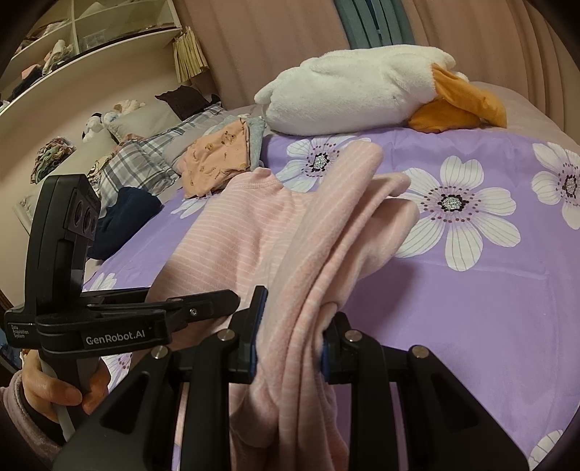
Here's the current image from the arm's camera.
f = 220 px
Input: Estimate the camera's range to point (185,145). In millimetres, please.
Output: 872 mm.
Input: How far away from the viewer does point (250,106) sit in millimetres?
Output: 1215 mm.
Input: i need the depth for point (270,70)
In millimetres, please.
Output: 1122 mm.
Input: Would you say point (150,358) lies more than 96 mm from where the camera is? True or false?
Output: False.
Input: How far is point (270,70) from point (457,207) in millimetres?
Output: 1382 mm.
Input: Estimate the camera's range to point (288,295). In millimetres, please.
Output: 82 mm.
